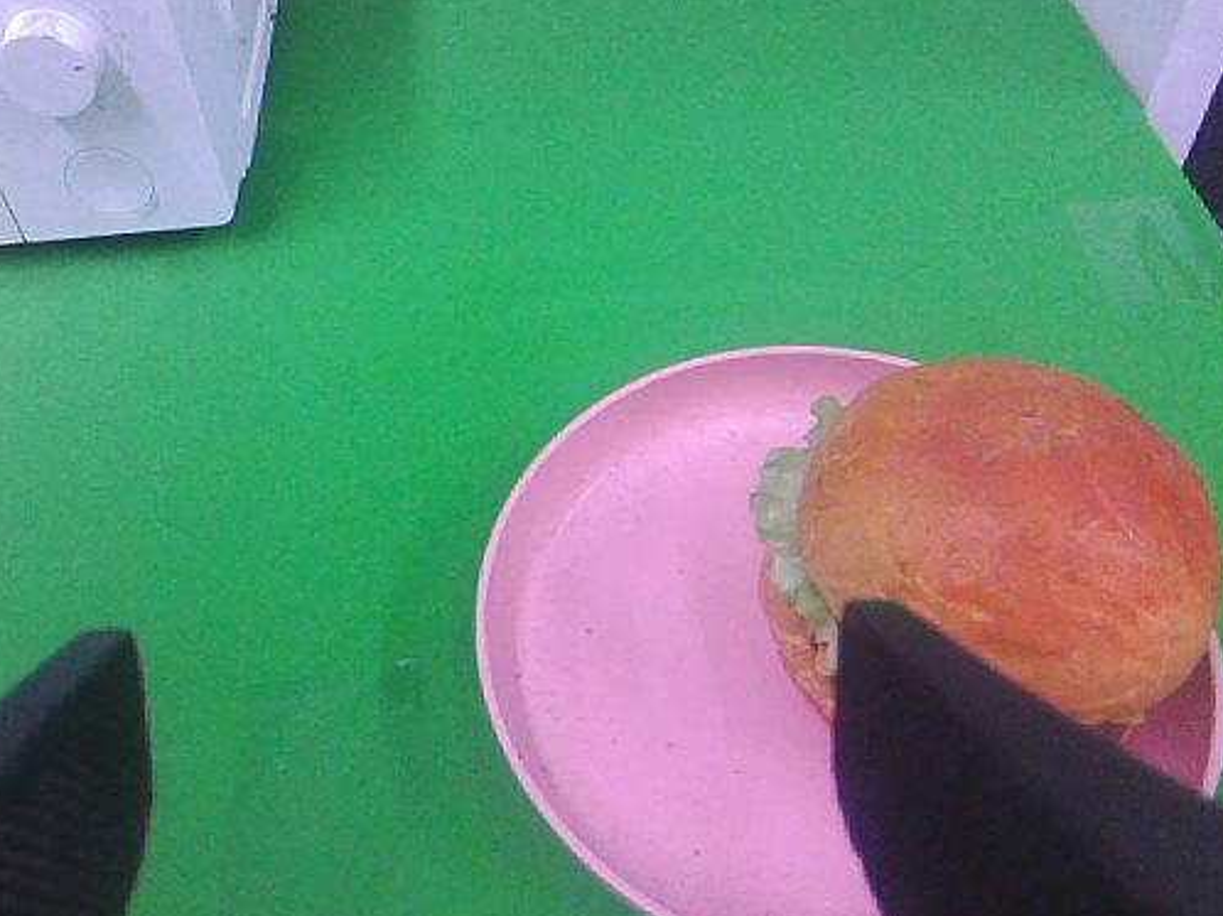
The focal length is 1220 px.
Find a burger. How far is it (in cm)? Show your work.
Position in the image: (1000, 524)
Edge pixels: (758, 528), (1222, 551)
Span in the image = sqrt((1222 - 758)^2 + (551 - 528)^2) = 465 px
Real span ≈ 11.6 cm
Depth = focal length * real span / span in the image = 1220 * 11.6 / 465 = 30.4 cm
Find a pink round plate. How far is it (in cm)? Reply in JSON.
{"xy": [632, 620], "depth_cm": 39.3}
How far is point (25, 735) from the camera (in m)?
0.096
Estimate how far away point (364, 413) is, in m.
0.463
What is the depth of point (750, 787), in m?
0.355
